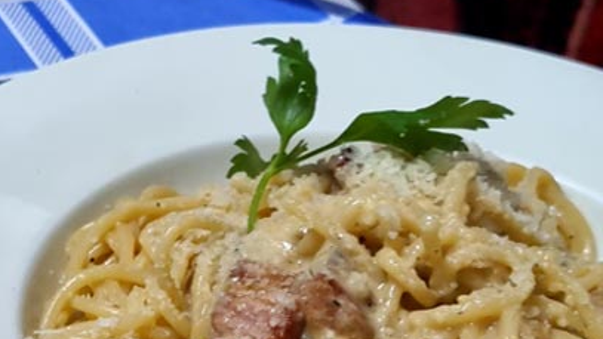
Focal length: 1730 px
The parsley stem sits 49 centimeters from the camera.
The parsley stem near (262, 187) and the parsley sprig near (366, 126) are 3 centimeters apart.
